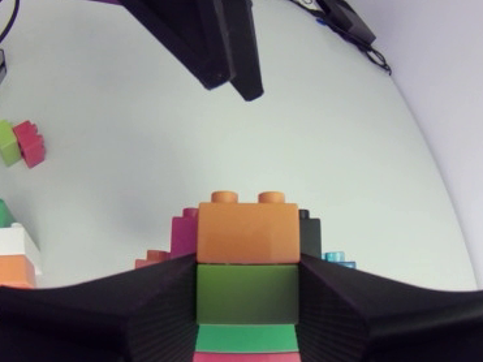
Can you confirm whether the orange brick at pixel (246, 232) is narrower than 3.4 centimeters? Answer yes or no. yes
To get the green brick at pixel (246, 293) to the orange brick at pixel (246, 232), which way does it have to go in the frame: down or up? up
